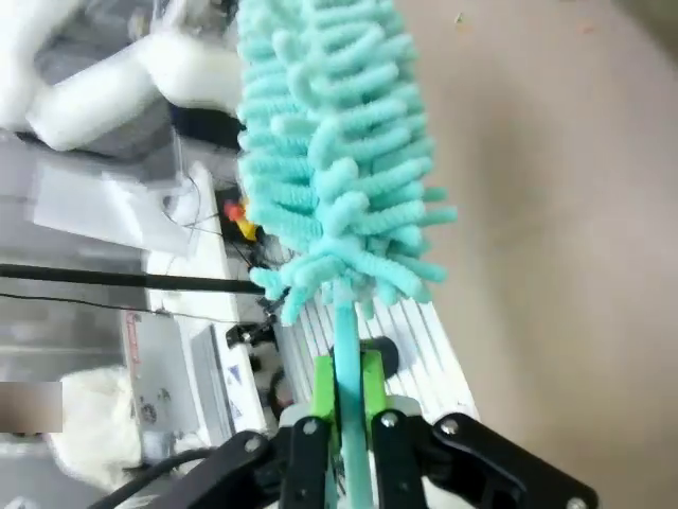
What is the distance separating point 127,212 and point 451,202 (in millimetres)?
770

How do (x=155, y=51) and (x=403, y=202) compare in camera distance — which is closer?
(x=403, y=202)

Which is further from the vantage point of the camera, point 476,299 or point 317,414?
point 476,299

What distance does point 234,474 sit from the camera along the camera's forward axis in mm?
87

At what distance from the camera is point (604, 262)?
31.1 centimetres

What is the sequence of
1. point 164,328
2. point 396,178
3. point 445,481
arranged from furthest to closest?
point 164,328
point 396,178
point 445,481

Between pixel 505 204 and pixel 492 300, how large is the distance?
0.356 ft

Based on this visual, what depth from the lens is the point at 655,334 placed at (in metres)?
0.27

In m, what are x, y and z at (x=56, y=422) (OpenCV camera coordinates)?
(-1.182, 0.671, 1.180)

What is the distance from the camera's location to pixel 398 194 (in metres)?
0.12

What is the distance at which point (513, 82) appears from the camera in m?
0.39

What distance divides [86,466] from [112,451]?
0.15 metres

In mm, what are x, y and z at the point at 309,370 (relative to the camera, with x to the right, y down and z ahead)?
(-64, 236, 806)

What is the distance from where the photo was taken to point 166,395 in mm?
913

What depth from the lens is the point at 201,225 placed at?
100.6cm

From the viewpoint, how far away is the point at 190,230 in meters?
1.05

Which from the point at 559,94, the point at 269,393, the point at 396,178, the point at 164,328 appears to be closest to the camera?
the point at 396,178

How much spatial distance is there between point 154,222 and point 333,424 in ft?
2.80

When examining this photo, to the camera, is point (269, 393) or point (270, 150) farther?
point (269, 393)

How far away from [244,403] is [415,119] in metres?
0.80

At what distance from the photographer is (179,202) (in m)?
1.12

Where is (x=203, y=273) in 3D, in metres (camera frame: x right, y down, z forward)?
(-0.362, 0.029, 0.978)

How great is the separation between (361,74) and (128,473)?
1771 millimetres
